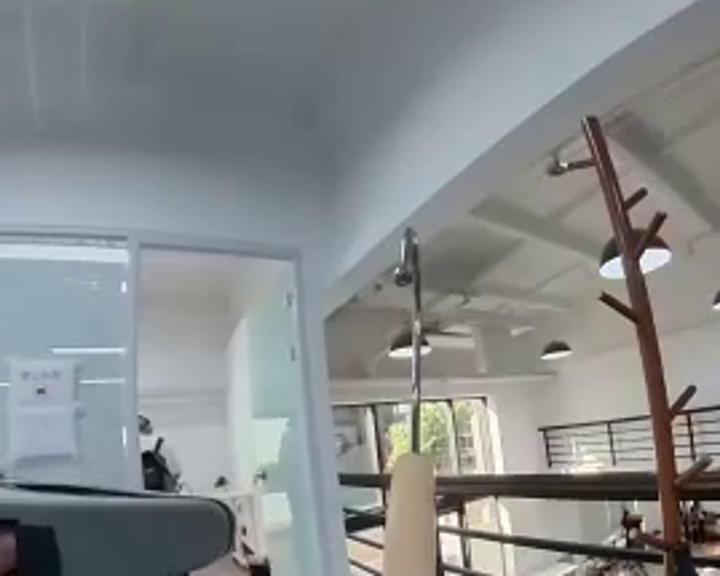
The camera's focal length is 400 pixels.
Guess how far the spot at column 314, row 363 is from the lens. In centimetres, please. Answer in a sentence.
The camera sees the spot at column 314, row 363 at a depth of 286.1 centimetres.
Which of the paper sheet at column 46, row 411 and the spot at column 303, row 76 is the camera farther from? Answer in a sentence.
Of the paper sheet at column 46, row 411 and the spot at column 303, row 76, the more distant from the viewpoint is the spot at column 303, row 76.
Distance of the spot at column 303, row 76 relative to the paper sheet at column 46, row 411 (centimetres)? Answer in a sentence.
Going straight from the paper sheet at column 46, row 411 to the spot at column 303, row 76 covers 320.2 centimetres.
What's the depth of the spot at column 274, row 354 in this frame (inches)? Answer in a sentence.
The depth of the spot at column 274, row 354 is 127.7 inches.
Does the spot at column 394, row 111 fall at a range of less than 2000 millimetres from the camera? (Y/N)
N
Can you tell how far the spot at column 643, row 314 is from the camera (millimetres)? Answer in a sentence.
The z-distance from the camera to the spot at column 643, row 314 is 650 millimetres.
